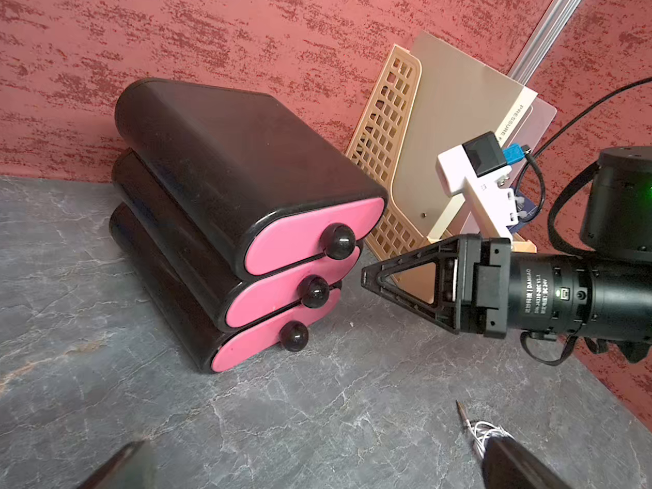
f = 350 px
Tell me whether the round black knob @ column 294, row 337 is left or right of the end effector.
left
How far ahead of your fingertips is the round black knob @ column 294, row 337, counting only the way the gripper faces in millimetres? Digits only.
227
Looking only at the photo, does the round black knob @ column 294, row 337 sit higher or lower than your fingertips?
higher
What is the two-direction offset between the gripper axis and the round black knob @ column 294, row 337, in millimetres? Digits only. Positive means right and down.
-26, 144
